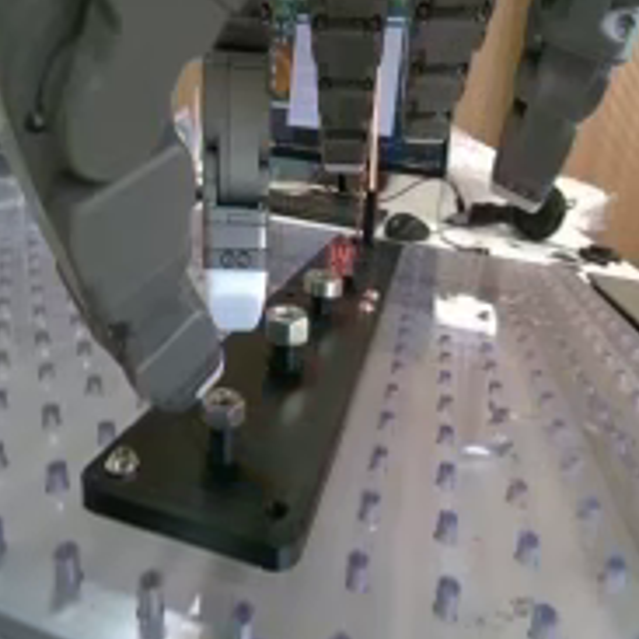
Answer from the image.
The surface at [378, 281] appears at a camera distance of 0.35 meters.
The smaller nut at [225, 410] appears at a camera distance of 0.15 meters.
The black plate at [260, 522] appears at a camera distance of 0.13 meters.
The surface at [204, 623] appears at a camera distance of 0.11 meters.
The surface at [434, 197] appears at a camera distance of 1.14 meters.
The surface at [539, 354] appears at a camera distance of 0.28 meters.
